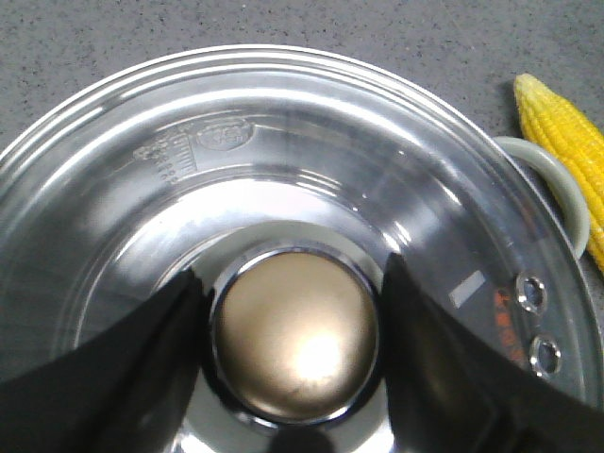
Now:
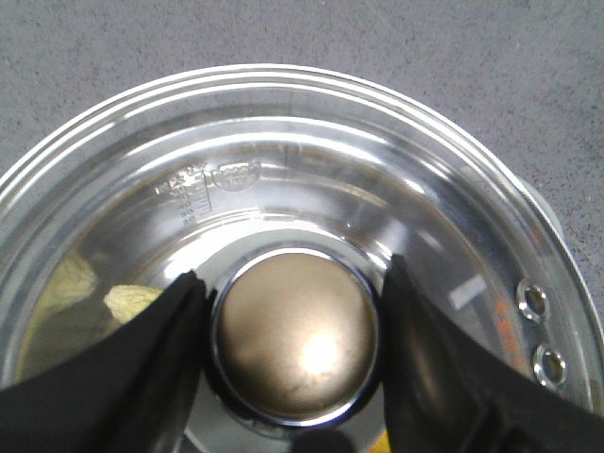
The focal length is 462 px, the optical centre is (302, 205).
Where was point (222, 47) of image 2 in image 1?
out of view
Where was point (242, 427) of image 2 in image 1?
moved
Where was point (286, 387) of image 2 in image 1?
moved
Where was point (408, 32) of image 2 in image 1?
out of view
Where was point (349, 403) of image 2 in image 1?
moved
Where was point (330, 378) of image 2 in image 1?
moved
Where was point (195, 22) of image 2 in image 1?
out of view
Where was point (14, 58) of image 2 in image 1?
out of view
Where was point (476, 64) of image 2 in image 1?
out of view
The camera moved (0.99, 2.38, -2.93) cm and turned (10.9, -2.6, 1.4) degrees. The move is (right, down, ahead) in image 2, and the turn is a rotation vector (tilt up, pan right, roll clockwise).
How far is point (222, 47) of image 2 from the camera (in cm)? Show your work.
In image 1: out of view, so can't triangulate
Depth by eye: about 44.8 cm
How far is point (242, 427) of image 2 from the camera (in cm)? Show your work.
In image 1: it moved, so can't triangulate
Depth by eye: about 10.6 cm
